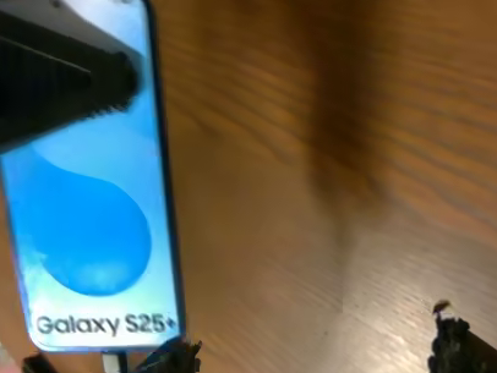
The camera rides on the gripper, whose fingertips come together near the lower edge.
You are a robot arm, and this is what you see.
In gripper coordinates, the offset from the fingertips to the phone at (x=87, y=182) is 9 centimetres left, 1 centimetre up and 9 centimetres forward.
